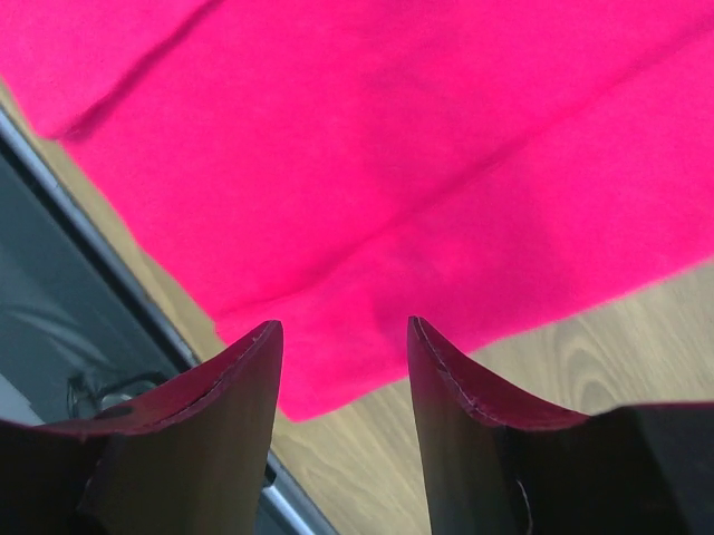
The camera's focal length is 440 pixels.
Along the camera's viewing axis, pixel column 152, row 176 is 20.1 cm out.
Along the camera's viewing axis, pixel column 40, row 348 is 26.9 cm out.
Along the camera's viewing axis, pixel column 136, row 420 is 6.7 cm out.
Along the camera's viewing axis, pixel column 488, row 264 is 18.7 cm out.
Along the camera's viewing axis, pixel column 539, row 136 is 16.3 cm out.
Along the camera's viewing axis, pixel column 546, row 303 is 18.9 cm out.
